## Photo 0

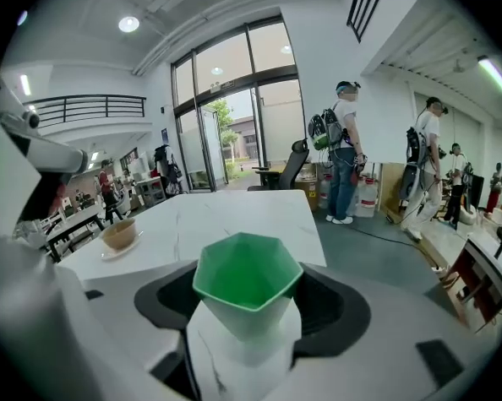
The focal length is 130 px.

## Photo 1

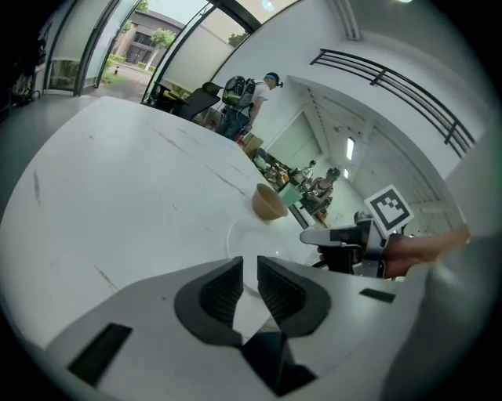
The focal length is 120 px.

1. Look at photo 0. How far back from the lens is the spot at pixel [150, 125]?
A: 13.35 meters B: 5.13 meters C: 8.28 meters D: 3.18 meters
D: 3.18 meters
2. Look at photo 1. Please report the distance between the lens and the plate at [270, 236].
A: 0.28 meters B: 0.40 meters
A: 0.28 meters
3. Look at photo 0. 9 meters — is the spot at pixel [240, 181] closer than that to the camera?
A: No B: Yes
B: Yes
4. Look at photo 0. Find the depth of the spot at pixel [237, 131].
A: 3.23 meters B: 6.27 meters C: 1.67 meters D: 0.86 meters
A: 3.23 meters
